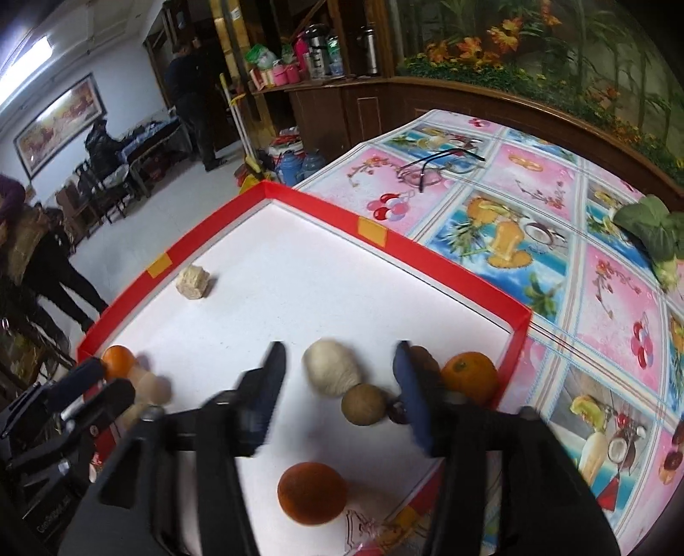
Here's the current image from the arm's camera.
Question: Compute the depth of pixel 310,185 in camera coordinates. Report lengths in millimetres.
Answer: Depth: 277 millimetres.

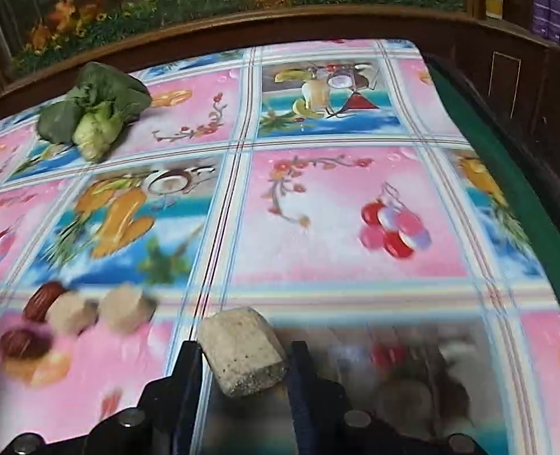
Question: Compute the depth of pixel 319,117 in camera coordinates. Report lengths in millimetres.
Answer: Depth: 296 millimetres.

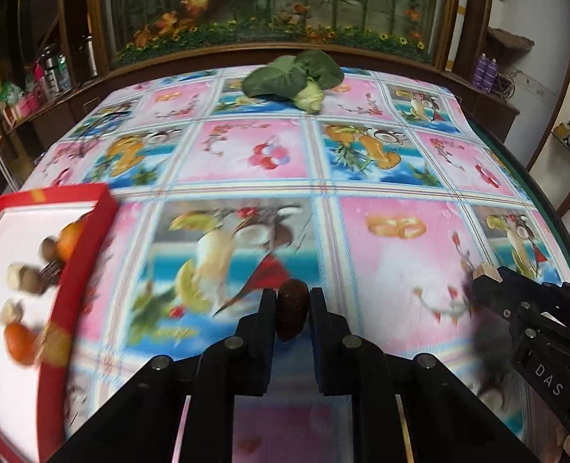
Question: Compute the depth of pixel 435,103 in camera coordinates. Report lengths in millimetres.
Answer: Depth: 351 millimetres.

